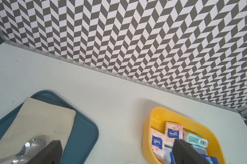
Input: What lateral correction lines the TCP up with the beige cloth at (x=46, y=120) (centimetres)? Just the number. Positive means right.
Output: -17.2
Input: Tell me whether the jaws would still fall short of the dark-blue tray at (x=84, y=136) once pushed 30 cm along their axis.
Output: No
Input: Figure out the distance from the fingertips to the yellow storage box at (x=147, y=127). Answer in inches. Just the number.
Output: 11.8
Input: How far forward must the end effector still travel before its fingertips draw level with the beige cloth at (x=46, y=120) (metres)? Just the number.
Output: 0.169
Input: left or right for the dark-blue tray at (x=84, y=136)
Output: left
